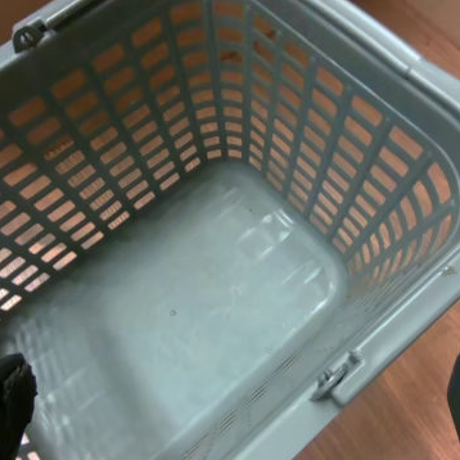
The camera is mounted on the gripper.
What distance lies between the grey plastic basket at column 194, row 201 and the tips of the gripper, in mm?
around 408 millimetres
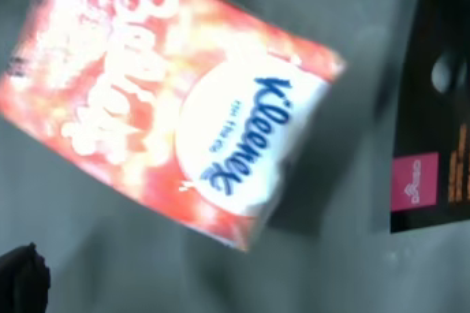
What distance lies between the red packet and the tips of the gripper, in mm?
around 57 millimetres
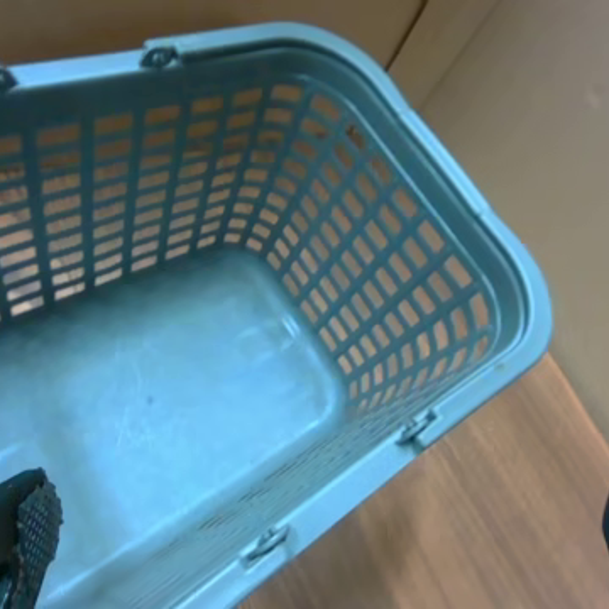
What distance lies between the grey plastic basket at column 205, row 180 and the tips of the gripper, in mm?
around 422 millimetres
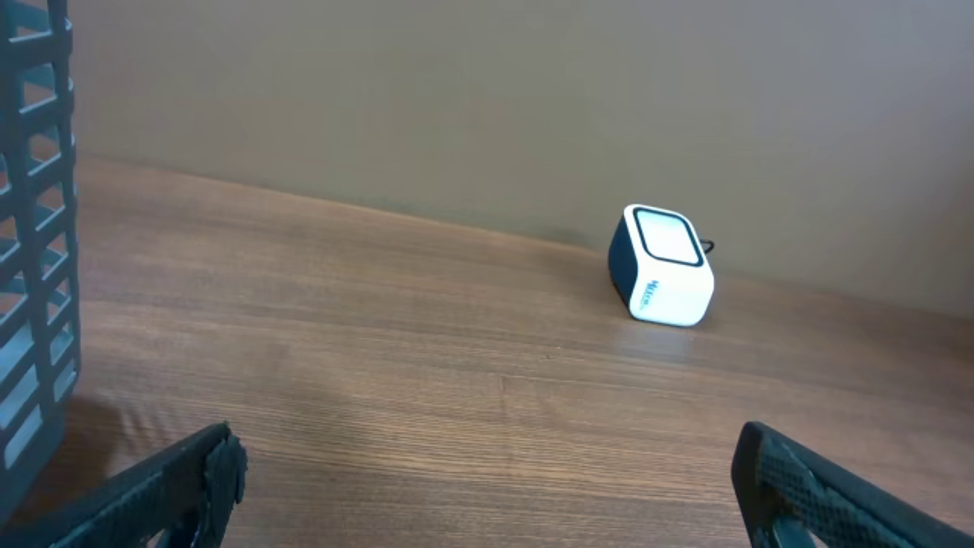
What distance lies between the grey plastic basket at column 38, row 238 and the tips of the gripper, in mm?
around 203 millimetres
